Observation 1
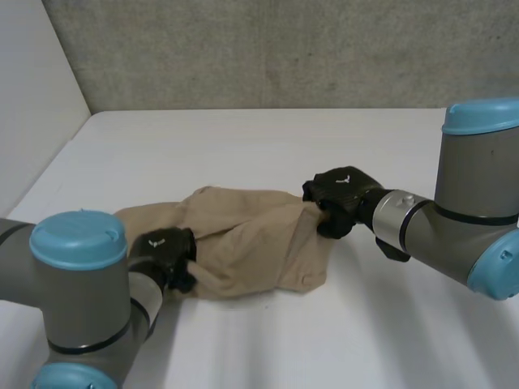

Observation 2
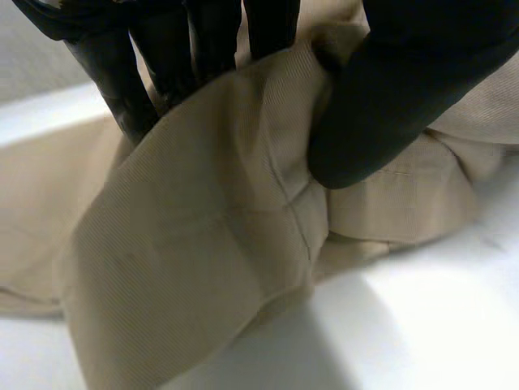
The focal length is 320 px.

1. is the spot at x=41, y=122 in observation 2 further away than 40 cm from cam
yes
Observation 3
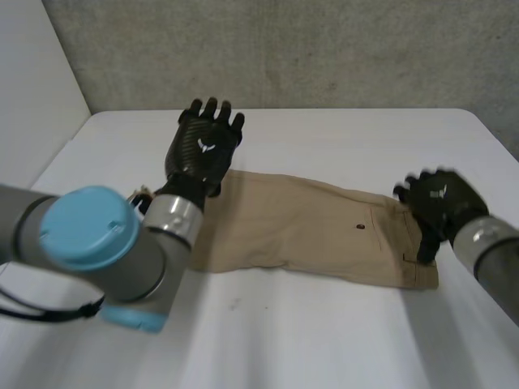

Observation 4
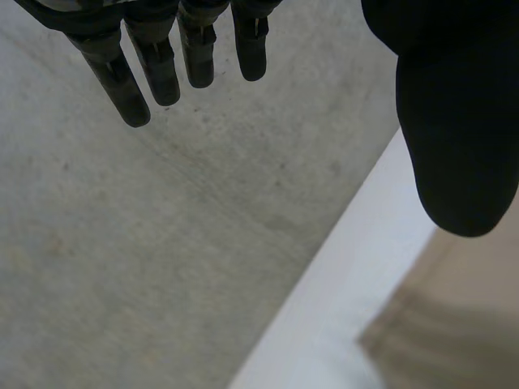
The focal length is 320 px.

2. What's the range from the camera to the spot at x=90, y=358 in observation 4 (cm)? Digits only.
54.2
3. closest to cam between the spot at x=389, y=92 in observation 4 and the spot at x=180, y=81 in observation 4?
spot at x=180, y=81 in observation 4
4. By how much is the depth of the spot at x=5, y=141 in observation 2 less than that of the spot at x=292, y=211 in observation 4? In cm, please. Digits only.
17.0
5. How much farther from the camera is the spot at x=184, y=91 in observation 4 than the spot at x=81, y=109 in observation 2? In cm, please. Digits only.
10.5
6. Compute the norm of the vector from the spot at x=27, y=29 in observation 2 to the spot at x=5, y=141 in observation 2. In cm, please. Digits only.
22.7
